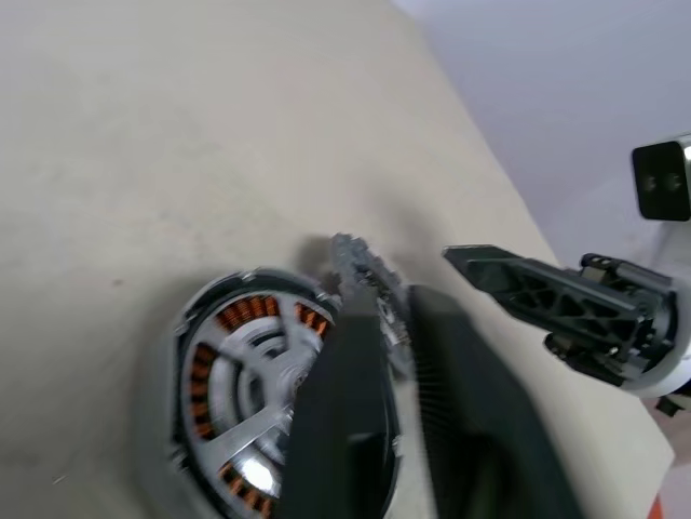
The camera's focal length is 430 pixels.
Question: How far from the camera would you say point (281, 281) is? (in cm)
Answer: 18.0 cm

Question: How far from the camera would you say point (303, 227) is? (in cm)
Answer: 25.5 cm

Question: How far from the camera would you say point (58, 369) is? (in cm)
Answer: 13.0 cm

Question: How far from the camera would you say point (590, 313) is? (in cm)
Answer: 20.7 cm

